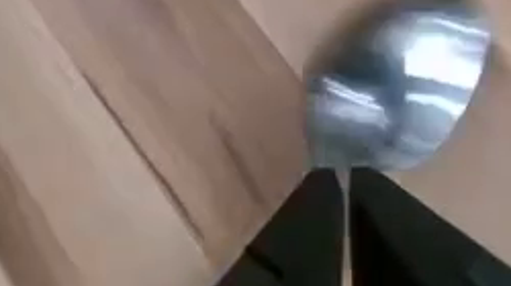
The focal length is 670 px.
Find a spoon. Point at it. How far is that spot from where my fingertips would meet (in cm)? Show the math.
Where the fingertips would meet: pixel (345, 197), depth ≈ 10.9 cm
Spoon: pixel (395, 74), depth ≈ 16.2 cm
Ahead = object depth - fingertip depth = 16.2 - 10.9 = 5.3 cm
Right of the fingertips ≈ 1.7 cm
Down from the fingertips ≈ -2.1 cm
Total distance = sqrt(ahead^2 + right^2 + down^2) = sqrt(5.3^2 + 1.7^2 + (-2.1)^2) = 5.9 cm
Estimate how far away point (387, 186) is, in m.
0.095
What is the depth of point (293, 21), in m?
0.169
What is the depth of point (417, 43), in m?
0.163
